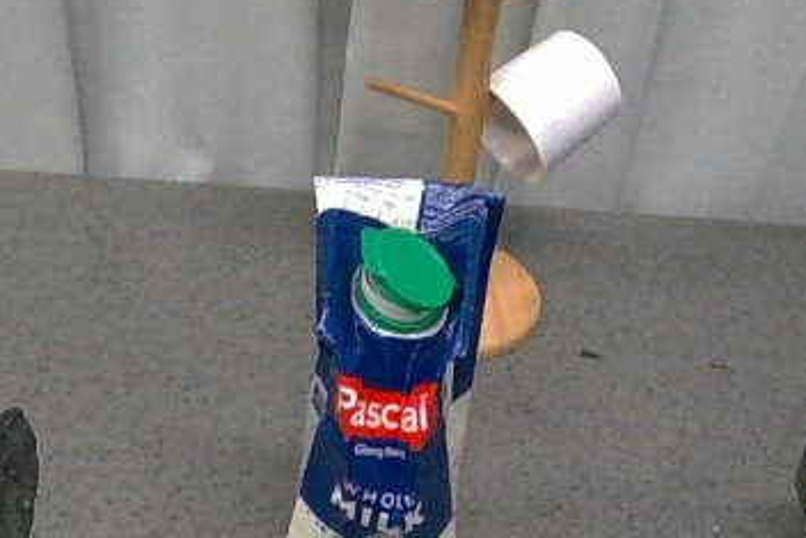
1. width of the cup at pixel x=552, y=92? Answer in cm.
6.2 centimetres
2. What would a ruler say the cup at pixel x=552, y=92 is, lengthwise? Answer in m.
0.091 metres
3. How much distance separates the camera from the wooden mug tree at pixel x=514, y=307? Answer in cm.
58.2 centimetres
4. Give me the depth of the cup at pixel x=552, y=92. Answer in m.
0.514 metres
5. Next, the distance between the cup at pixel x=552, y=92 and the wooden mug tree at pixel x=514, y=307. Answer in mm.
141 millimetres
